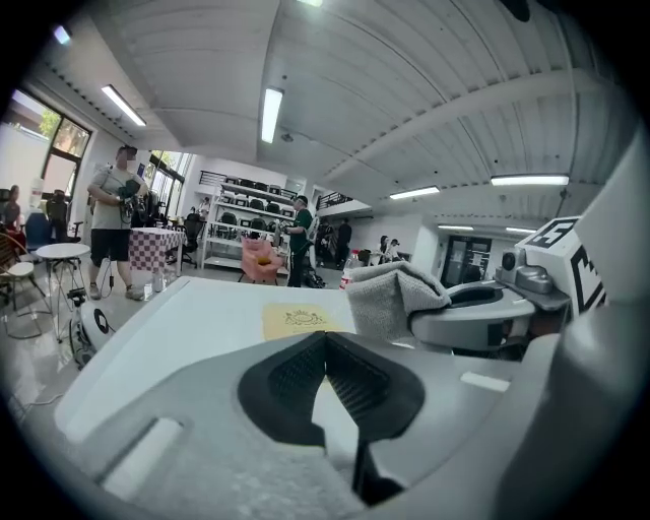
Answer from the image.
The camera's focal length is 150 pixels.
Prompt: Need to know the nearer one: pixel <335, 154> or the cloth located at <391, 301>.
a) pixel <335, 154>
b) the cloth located at <391, 301>
Response: b

Prompt: Need to know the nearer one: pixel <298, 251> or the book located at <297, 319>.
a) the book located at <297, 319>
b) pixel <298, 251>
Response: a

Prompt: Need to know the nearer one: pixel <374, 195> or pixel <260, 137>.
a) pixel <260, 137>
b) pixel <374, 195>
Response: a

Prompt: Need to know the nearer one: pixel <398, 214> or pixel <389, 271>.
a) pixel <398, 214>
b) pixel <389, 271>
Response: b

Prompt: How much distance separates the camera from pixel <302, 243>?
a) 1.19 m
b) 10.71 m
c) 5.14 m
d) 2.47 m
Response: d

Prompt: What distance is there between pixel <302, 243> and pixel <398, 214>?
a) 9.27 m
b) 18.39 m
c) 4.67 m
d) 36.47 m
Response: c

Prompt: Tell me how far it is between pixel <374, 195> and the cloth located at <391, 301>.
a) 5.44 m
b) 8.49 m
c) 3.48 m
Response: a

